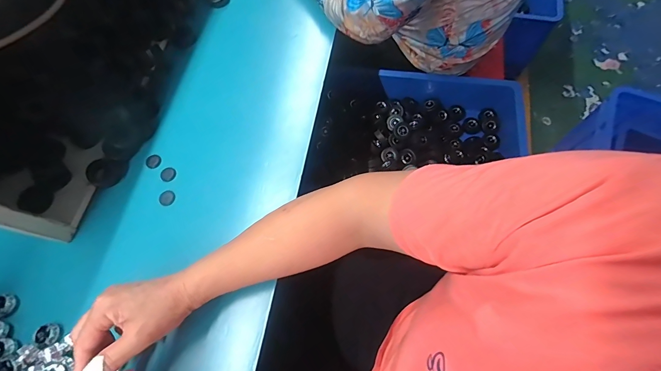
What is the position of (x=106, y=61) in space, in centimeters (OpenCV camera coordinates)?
(-33.7, -18.8, 50.2)

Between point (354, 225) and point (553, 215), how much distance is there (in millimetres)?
182

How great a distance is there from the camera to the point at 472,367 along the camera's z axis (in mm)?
254

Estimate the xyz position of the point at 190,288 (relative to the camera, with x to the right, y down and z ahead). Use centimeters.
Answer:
(-14.3, 10.5, 33.9)

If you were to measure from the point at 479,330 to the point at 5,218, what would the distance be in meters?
0.473

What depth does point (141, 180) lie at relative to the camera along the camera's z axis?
475 mm

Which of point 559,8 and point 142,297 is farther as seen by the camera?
point 559,8

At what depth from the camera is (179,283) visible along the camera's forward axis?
340mm

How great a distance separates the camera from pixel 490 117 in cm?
76.7

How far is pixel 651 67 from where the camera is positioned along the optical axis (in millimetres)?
1696

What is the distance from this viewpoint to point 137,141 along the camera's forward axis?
0.470 metres

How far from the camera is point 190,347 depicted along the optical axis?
0.381 meters

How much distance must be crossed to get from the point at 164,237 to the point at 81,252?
9.8cm

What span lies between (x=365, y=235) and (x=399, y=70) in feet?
1.701

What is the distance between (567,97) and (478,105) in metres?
1.017

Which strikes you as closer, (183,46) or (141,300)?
(141,300)

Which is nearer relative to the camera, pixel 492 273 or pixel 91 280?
pixel 492 273

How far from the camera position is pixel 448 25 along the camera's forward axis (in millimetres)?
654

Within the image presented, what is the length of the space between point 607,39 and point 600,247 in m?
2.068

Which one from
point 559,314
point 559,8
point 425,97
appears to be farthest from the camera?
point 559,8

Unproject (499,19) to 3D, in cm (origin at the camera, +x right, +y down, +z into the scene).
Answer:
(32.8, -32.2, 64.7)

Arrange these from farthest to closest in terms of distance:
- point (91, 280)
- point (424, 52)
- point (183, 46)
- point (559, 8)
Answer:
point (559, 8)
point (424, 52)
point (183, 46)
point (91, 280)

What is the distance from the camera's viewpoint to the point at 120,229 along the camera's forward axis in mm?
458
